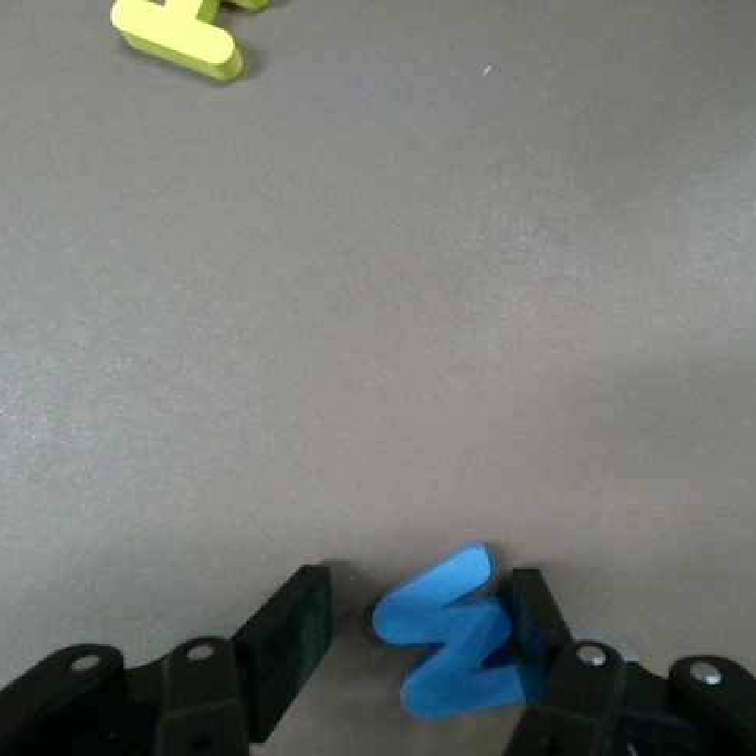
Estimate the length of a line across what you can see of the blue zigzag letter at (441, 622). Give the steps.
Physical size ~ 3.5 cm
Endpoints: (423, 570), (471, 710)
Apparent size = sqrt((471 - 423)**2 + (710 - 570)**2) = 148 px
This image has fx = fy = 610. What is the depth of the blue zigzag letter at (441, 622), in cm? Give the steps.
Depth = focal length * physical size / apparent size = 610 * 3.5 / 148 = 14.4 cm
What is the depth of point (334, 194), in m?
0.157
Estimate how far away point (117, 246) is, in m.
0.156
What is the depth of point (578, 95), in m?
0.159
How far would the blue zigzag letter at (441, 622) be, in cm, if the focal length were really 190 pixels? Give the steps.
Depth = focal length * physical size / apparent size = 190 * 3.5 / 148 = 4.5 cm
